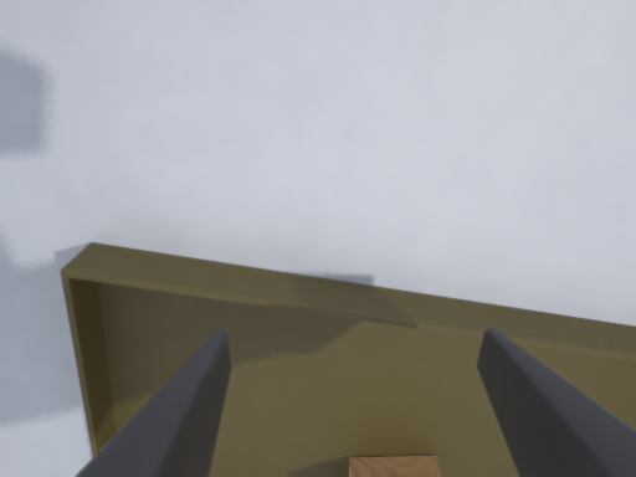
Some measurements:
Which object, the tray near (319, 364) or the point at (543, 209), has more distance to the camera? the tray near (319, 364)
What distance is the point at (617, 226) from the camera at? ~13.9 centimeters
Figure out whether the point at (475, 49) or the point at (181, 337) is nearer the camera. the point at (475, 49)
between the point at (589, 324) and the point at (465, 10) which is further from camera the point at (589, 324)
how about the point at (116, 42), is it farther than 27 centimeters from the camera no
